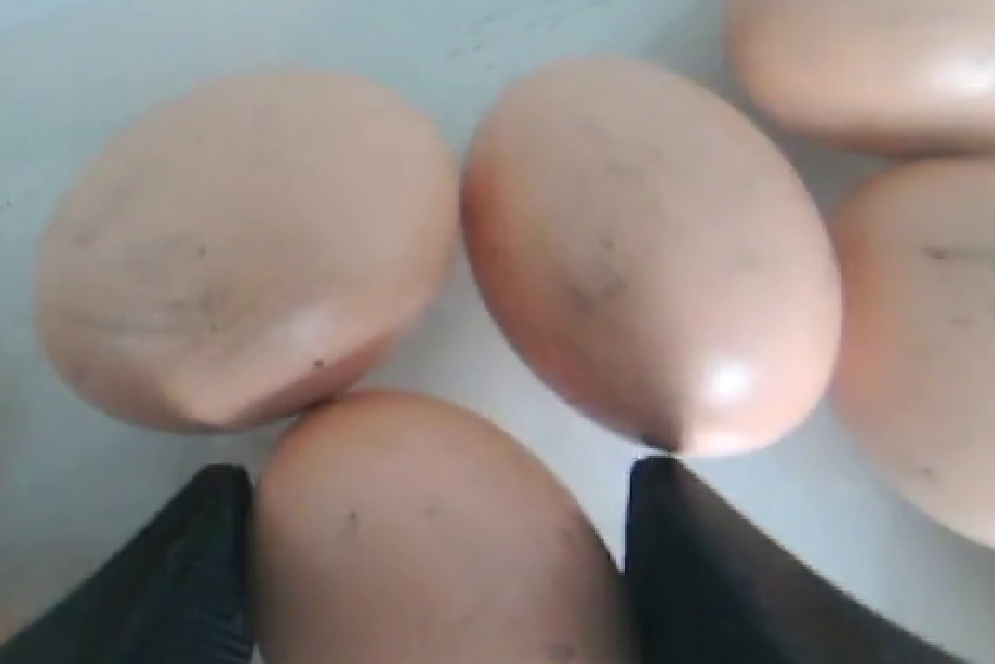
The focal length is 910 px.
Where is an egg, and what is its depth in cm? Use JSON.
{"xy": [439, 599], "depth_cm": 9.3}
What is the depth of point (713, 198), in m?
0.11
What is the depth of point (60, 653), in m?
0.08
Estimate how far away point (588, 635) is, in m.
0.10
